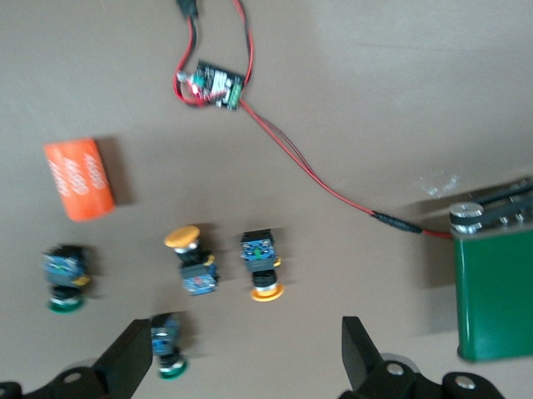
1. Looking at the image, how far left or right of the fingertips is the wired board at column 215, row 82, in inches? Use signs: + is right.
-1.7
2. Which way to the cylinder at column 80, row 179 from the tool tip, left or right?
left
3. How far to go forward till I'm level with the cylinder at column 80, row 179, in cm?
16.9
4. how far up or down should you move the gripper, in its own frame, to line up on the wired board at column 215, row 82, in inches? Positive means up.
6.6
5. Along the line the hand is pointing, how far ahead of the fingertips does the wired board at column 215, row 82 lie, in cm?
16.6
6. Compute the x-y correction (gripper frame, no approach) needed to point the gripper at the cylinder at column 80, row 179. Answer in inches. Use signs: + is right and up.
(-7.2, 2.8)
